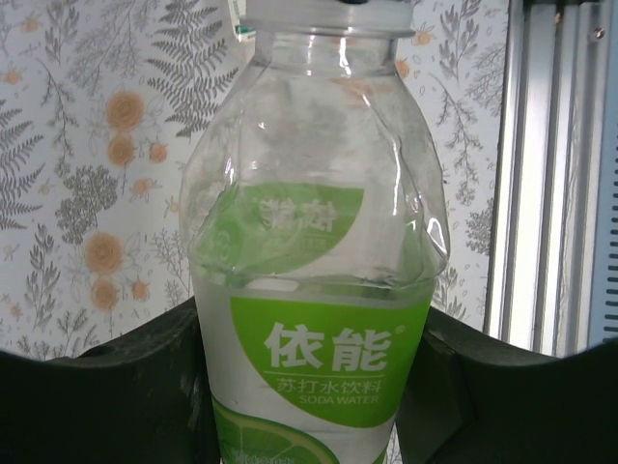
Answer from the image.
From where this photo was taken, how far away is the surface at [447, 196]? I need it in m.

0.358 m.

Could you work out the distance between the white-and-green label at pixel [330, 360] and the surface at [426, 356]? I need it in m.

0.022 m.

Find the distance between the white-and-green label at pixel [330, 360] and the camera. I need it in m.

0.079 m.

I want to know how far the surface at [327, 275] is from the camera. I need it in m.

0.074 m.

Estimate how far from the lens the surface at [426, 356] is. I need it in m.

0.084 m.

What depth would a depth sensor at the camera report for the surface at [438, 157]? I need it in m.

0.359 m.

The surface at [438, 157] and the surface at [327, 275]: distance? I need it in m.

0.320 m.

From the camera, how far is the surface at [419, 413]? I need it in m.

0.090 m.

